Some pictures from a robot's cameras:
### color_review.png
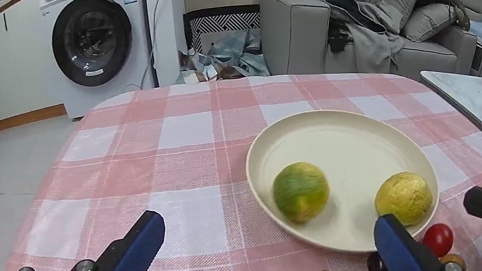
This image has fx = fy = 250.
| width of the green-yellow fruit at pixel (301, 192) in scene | 4.5 cm |
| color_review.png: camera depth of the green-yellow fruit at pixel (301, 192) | 18.1 cm |
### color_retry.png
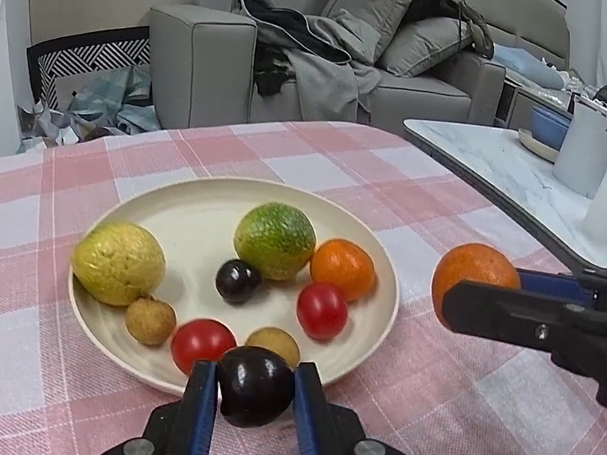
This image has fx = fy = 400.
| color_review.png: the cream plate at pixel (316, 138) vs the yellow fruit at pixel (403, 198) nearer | the yellow fruit |
